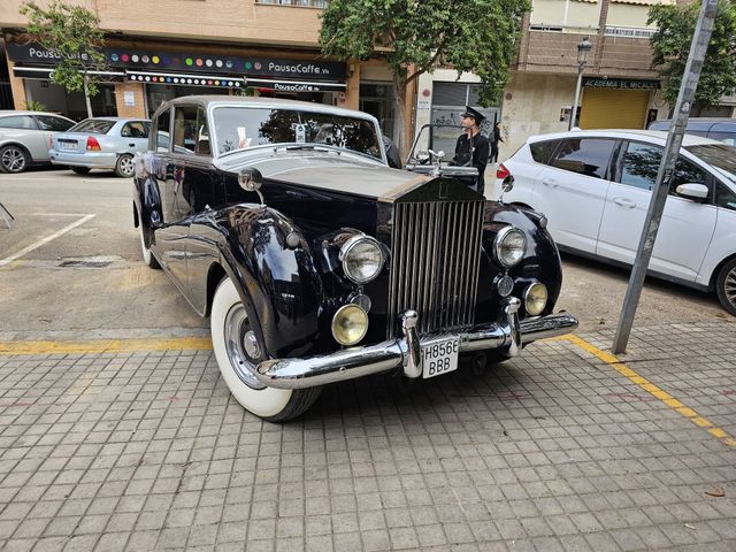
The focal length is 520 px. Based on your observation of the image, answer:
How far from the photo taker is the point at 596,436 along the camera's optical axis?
10.3ft

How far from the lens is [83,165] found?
12.7 m

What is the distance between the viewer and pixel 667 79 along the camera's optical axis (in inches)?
809

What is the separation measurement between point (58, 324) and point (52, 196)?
6.91 metres

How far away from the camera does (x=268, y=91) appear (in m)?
21.2

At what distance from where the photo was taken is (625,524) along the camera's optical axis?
242cm

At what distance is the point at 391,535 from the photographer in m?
2.31

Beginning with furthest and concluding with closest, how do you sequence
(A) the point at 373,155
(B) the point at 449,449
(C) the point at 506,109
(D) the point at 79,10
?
(C) the point at 506,109, (D) the point at 79,10, (A) the point at 373,155, (B) the point at 449,449

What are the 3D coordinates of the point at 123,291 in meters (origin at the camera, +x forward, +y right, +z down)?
(5.34, -2.49, 0.16)

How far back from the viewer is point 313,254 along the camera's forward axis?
9.41 feet

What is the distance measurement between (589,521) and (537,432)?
74cm

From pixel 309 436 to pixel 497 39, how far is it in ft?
50.5

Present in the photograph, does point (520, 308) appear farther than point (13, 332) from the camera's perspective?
No

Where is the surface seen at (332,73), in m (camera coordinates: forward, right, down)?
(21.25, -1.42, -8.22)

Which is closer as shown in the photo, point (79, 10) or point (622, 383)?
point (622, 383)

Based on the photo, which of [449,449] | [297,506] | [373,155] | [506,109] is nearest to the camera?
[297,506]

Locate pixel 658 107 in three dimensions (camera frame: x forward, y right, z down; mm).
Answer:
(22688, 12561, -7288)

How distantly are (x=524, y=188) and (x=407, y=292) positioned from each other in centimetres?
471

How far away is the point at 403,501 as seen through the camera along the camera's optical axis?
99.0 inches

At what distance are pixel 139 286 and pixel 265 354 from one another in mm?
3294

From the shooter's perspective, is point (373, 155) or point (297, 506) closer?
point (297, 506)

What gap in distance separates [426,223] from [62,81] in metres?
18.9

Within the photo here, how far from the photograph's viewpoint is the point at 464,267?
3.19 metres
